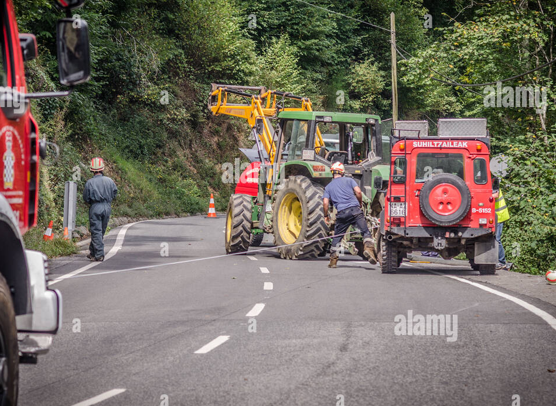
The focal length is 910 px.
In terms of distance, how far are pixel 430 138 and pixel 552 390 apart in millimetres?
10632

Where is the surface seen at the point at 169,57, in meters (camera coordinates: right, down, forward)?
(-4.82, -6.48, 40.25)

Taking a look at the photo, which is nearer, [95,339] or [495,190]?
[95,339]

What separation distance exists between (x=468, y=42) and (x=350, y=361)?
23683mm

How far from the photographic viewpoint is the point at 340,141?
2081cm

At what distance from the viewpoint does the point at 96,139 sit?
1360 inches

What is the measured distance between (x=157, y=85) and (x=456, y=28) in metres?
15.6

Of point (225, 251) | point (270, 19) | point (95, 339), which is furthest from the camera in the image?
point (270, 19)

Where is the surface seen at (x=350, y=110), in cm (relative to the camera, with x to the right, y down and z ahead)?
(444, -569, 5607)

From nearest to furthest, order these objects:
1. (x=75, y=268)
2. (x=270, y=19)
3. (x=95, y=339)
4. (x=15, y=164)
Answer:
(x=15, y=164) < (x=95, y=339) < (x=75, y=268) < (x=270, y=19)

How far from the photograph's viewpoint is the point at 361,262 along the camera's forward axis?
63.3 ft

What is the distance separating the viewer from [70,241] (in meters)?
20.7

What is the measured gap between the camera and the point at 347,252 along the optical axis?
21414 mm

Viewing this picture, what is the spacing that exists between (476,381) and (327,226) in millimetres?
11011

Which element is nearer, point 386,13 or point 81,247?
point 81,247

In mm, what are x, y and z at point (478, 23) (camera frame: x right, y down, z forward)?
(6609, -5929, 30043)

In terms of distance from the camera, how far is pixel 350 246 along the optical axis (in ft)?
65.6

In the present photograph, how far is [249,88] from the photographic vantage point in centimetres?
2281

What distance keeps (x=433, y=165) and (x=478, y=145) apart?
92 centimetres

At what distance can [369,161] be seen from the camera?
20.5m

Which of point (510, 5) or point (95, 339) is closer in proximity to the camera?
point (95, 339)

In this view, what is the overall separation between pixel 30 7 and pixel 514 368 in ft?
57.2

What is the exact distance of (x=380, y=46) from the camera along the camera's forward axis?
59.7m
